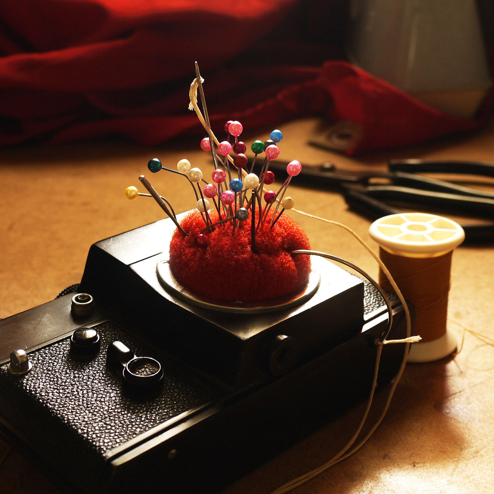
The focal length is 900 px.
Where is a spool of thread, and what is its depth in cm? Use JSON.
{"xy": [421, 273], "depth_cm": 31.2}
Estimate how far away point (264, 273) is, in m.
0.267
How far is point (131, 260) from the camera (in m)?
0.288
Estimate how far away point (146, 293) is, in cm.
27.7
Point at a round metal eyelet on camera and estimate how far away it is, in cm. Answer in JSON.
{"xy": [282, 354], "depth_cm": 26.3}
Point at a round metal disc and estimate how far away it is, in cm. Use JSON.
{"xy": [239, 304], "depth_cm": 26.6}
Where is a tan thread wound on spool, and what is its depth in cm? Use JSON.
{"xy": [422, 288], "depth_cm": 31.5}
